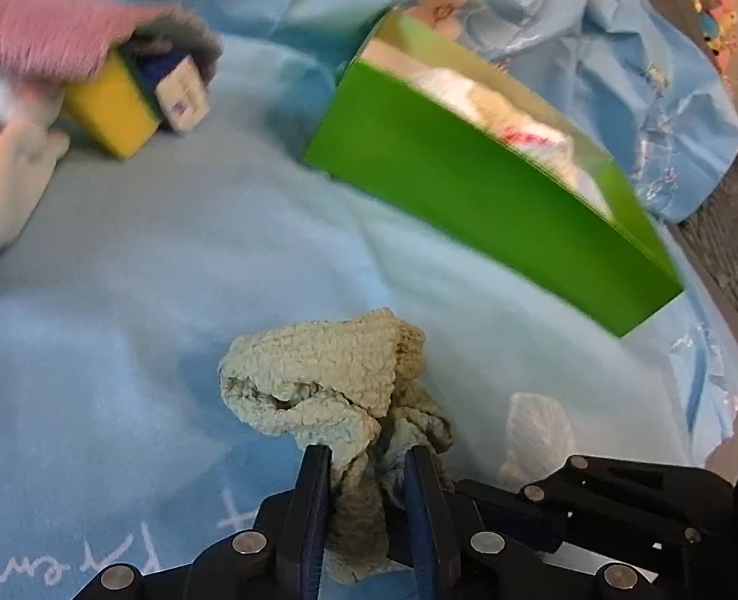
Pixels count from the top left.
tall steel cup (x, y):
not in view
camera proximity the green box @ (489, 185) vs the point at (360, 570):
the point at (360, 570)
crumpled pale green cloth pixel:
(324, 378)
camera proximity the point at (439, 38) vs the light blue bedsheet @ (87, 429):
the light blue bedsheet @ (87, 429)
